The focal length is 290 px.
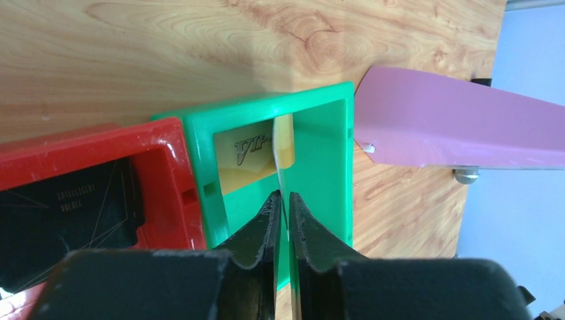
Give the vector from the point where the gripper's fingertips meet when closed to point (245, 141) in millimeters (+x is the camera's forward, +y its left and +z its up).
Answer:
(42, 27, 32)

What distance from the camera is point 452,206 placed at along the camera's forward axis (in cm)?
73.1

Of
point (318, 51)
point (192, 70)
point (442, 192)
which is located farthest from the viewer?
point (442, 192)

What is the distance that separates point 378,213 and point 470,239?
0.62 meters

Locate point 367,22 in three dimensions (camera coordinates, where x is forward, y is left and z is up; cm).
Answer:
(31.7, -8.8, 15.6)

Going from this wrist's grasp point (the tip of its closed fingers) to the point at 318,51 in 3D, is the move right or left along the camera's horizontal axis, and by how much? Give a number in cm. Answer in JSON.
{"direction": "right", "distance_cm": 3.1}

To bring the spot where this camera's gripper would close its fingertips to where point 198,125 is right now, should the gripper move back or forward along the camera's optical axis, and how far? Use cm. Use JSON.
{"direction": "back", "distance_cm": 3.0}

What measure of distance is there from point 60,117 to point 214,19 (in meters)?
0.11

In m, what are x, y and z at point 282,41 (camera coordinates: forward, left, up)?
(0.242, 0.005, 0.102)

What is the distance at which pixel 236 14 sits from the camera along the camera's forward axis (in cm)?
20.9

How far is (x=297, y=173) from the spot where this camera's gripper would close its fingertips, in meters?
0.09

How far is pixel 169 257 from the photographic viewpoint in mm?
33

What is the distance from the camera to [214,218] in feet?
0.44

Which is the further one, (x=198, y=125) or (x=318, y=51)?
(x=318, y=51)

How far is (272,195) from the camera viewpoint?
0.14 metres

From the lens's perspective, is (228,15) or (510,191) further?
(510,191)

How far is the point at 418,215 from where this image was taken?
0.57 meters

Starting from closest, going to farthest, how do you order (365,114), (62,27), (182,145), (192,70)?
(182,145) < (62,27) < (192,70) < (365,114)

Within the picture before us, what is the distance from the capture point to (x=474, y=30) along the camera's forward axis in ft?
1.85

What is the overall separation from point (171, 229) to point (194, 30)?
13.1 cm

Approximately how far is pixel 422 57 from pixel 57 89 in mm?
443

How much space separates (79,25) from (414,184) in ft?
1.68

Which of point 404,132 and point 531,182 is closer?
point 404,132

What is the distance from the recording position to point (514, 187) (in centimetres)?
76.2

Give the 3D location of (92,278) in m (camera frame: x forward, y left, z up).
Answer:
(0.031, 0.022, -0.013)

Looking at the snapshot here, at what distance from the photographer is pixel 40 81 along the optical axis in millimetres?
143

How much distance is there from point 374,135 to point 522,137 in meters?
0.13
